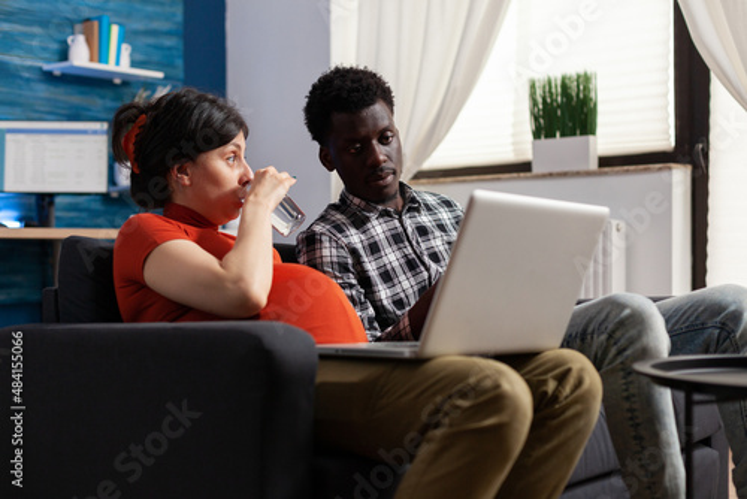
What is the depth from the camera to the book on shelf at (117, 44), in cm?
416.0
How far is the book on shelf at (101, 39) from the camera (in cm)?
411.7
